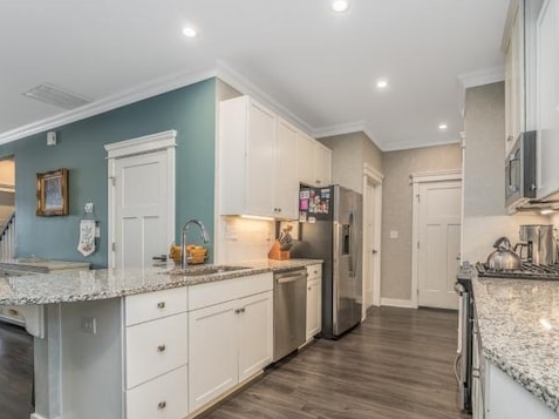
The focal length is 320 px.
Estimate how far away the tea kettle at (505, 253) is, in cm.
226.8
